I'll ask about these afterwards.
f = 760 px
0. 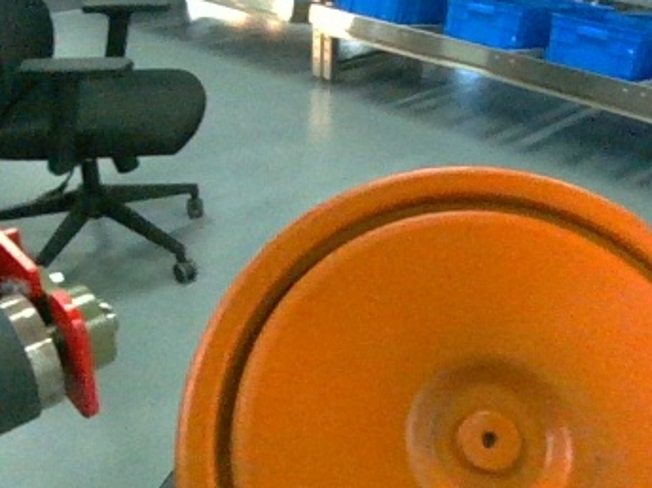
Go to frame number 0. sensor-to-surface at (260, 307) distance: 6.6 centimetres
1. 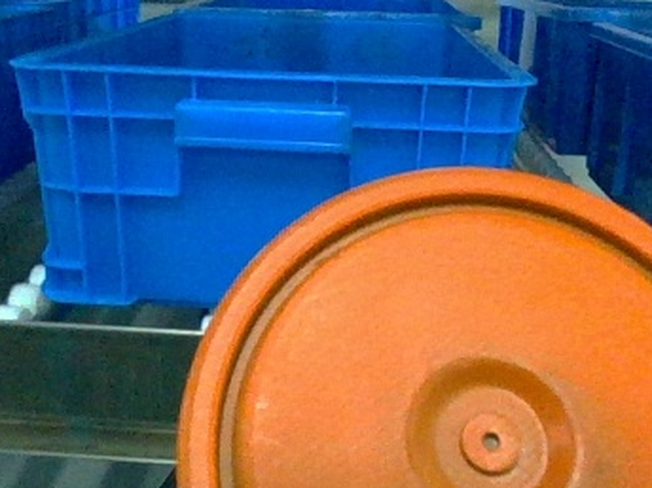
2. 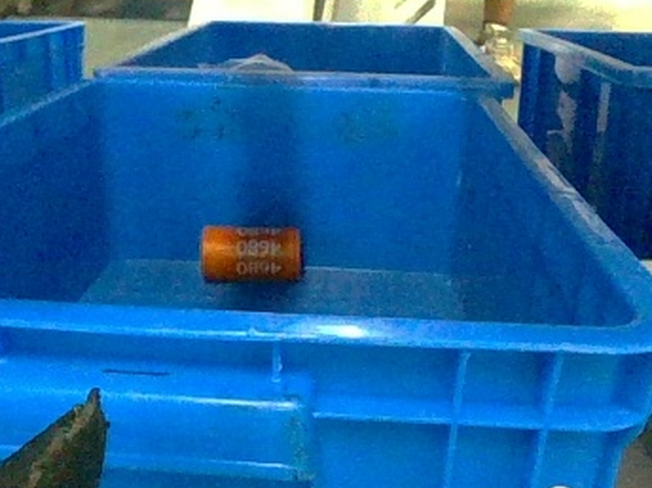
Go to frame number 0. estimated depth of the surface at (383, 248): 6.5 centimetres
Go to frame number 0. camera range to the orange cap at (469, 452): 6.6 centimetres
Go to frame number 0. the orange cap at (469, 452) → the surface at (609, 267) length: 2.0 centimetres
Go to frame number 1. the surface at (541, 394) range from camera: 6.5 centimetres
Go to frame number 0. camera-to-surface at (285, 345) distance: 6.5 centimetres
